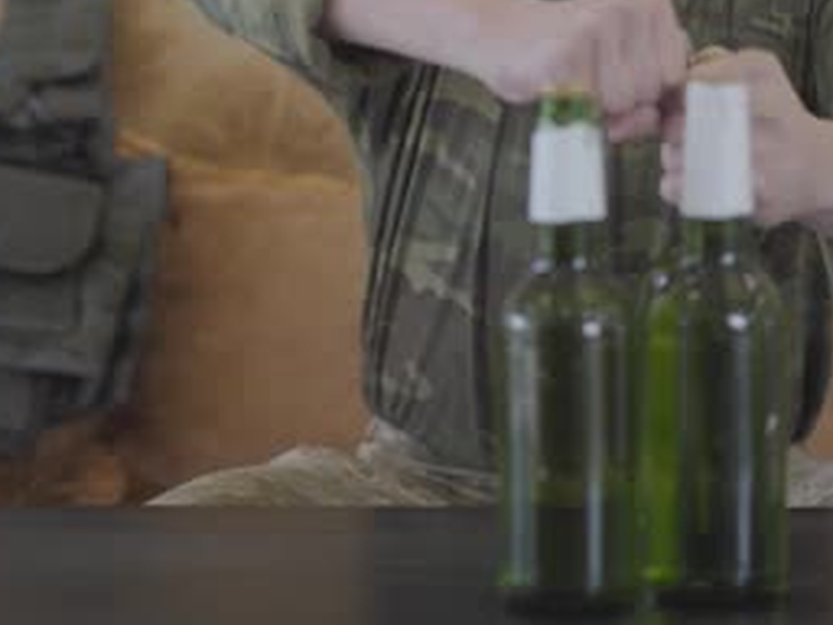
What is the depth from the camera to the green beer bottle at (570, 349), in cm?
123.9
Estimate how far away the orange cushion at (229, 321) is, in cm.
276.6
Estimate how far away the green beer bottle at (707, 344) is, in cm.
125.6
